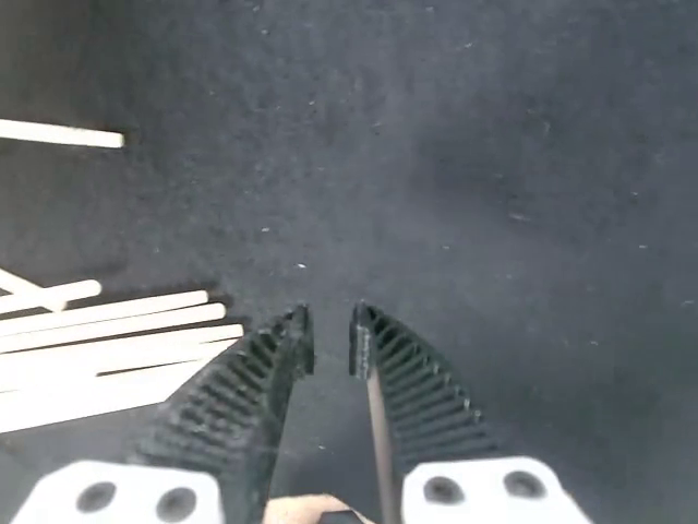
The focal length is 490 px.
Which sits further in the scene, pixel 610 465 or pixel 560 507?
pixel 610 465

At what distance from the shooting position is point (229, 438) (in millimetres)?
87

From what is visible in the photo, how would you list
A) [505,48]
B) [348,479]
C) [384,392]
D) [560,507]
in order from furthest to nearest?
[348,479]
[505,48]
[384,392]
[560,507]

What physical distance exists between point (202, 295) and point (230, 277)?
0.50 inches

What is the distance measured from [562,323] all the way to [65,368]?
0.195 meters

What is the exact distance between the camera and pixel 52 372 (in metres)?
0.197

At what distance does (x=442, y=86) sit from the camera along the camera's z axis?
172mm

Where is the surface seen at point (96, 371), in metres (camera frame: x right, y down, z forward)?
(-0.097, 0.046, 0.197)

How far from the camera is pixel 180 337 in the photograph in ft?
0.633

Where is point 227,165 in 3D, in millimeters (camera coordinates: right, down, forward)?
(-42, -32, 179)

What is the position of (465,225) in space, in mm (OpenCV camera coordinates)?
(46, -11, 184)

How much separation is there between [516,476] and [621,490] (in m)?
0.173

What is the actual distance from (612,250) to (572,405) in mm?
65

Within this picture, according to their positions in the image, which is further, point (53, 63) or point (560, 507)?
point (53, 63)

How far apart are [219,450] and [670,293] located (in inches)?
7.10

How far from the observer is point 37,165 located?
179 mm

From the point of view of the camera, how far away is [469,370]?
19.8cm

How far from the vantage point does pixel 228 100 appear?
0.173 metres

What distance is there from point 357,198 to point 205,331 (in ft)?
0.256

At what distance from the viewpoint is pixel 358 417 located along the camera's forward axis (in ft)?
0.663

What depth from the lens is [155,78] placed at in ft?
0.563

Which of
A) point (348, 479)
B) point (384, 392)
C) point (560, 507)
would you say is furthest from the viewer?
point (348, 479)

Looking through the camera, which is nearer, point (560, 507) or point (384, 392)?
point (560, 507)
